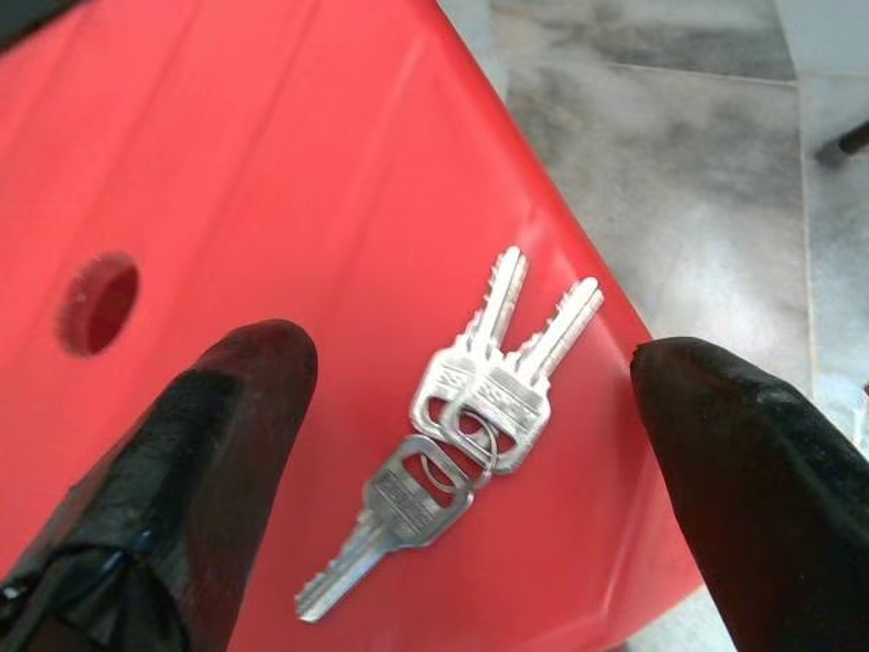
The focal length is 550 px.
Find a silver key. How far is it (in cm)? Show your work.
Position in the image: (454, 366)
Edges: (418, 429), (526, 267)
Size in pixels = sqrt((526 - 418)**2 + (429 - 267)**2) = 195 px
Actual size ~ 4.1 cm
Distance from the camera = focal length * actual size / size in pixels = 550 * 4.1 / 195 = 11.6 cm
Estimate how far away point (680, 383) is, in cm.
8.3
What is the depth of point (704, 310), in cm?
53.9
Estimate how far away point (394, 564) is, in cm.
10.5
